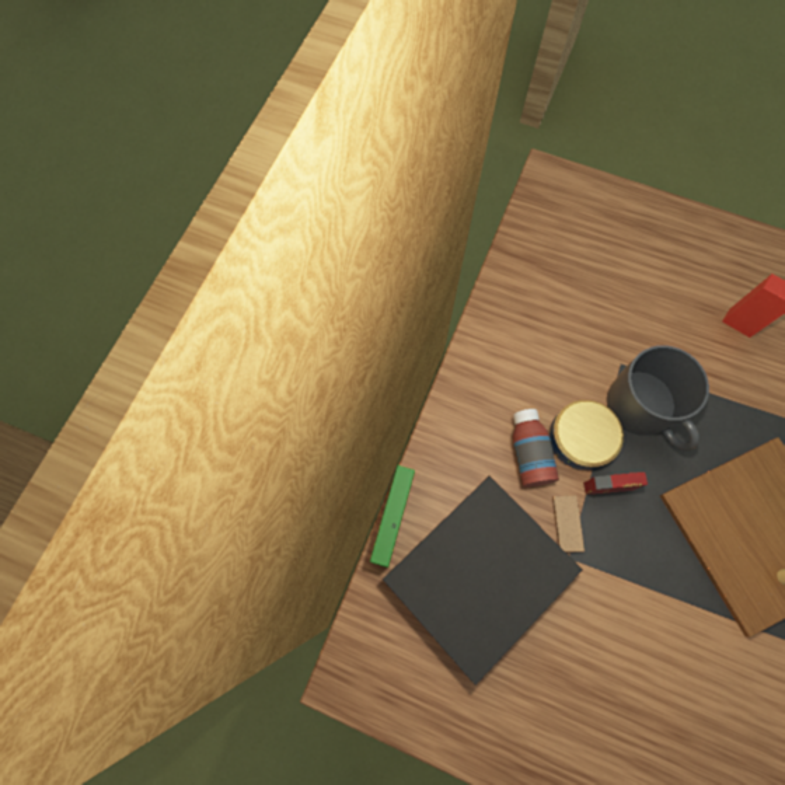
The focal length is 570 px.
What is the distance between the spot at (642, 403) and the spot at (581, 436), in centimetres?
11.1
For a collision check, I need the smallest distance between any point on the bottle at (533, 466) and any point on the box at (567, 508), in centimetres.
1.6
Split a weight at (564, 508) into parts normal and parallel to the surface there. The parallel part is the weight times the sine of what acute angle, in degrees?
1
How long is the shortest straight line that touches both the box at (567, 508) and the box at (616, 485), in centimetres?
1.3
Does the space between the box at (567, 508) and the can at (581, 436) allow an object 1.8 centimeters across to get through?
yes
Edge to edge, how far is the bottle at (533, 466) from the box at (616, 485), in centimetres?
3.6
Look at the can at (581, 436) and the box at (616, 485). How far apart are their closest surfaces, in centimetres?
1.4
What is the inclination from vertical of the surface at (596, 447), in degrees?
90
